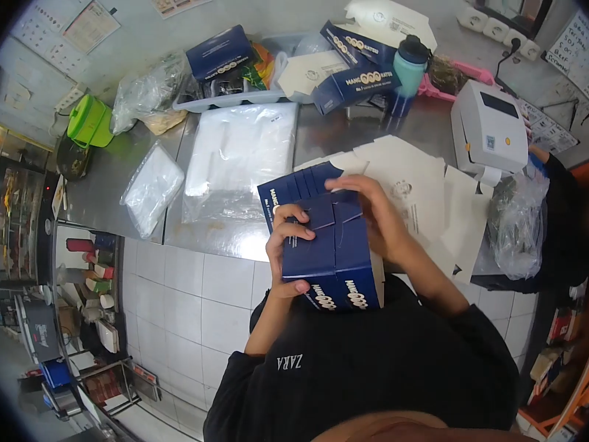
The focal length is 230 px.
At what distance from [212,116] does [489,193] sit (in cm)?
87.5

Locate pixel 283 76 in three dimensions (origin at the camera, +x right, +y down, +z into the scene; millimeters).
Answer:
(-30, -330, 442)

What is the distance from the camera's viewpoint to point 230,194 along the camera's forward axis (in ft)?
1.950

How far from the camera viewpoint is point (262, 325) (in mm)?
340

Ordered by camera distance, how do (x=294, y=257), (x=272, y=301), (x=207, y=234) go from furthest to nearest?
1. (x=207, y=234)
2. (x=272, y=301)
3. (x=294, y=257)

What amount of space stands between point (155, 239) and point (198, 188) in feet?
0.794

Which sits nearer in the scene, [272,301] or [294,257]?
[294,257]

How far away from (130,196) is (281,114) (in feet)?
2.075

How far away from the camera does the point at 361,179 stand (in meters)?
0.242

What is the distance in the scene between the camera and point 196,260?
155.1 centimetres

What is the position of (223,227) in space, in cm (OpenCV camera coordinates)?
(-19.2, 1.9, 59.6)

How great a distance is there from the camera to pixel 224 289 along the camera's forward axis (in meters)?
1.465

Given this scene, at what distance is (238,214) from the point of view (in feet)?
1.931

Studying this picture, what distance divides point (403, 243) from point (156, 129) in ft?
2.791

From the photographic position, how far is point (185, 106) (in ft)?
2.037

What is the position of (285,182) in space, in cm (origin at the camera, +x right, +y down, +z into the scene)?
(-1.8, -7.8, 45.7)

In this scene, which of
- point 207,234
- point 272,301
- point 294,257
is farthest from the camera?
point 207,234

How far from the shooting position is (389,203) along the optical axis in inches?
9.87

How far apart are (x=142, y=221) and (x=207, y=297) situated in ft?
3.386

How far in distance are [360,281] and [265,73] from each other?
0.622m

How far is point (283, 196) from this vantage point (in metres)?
0.449
